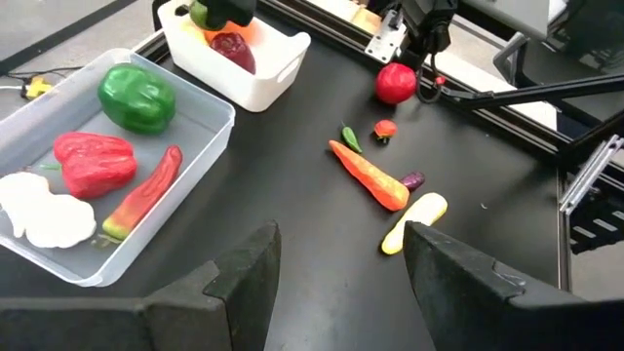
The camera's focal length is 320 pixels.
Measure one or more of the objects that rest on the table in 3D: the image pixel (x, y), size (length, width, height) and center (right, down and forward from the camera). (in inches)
- orange carrot: [393, 195], [5.4, 1.3, 1.4], [3.1, 0.0, 18.4] in

